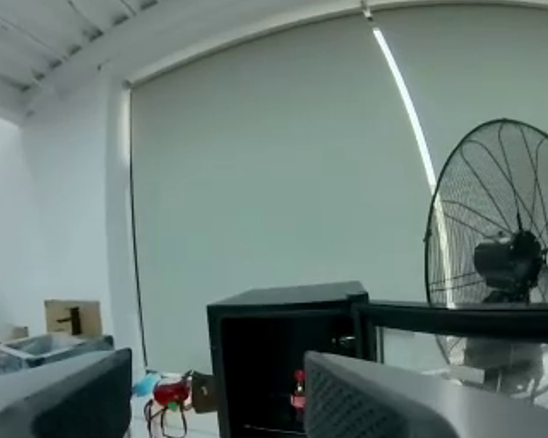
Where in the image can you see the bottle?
[297, 397]

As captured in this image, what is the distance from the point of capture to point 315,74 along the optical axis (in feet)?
4.748

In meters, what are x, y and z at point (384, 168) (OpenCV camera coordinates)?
(0.573, -0.258, 1.320)

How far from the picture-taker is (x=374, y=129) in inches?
53.31

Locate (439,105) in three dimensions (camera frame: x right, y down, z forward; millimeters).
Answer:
(932, -619, 1308)

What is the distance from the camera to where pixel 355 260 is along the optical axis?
4.228 ft

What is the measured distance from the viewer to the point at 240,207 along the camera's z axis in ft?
4.660

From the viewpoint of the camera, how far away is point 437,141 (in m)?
1.289

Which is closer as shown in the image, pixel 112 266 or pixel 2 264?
pixel 112 266

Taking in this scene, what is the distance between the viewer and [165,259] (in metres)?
1.456

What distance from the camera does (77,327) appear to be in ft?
3.843

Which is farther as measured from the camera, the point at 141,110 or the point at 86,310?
the point at 141,110

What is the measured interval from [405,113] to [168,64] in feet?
5.164

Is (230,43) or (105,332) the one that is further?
(230,43)

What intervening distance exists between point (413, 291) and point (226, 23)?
191.1cm

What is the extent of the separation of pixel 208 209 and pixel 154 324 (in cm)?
80.4

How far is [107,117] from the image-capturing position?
57.04 inches

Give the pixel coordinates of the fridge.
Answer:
[269,433]

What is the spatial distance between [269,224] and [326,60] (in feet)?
3.428
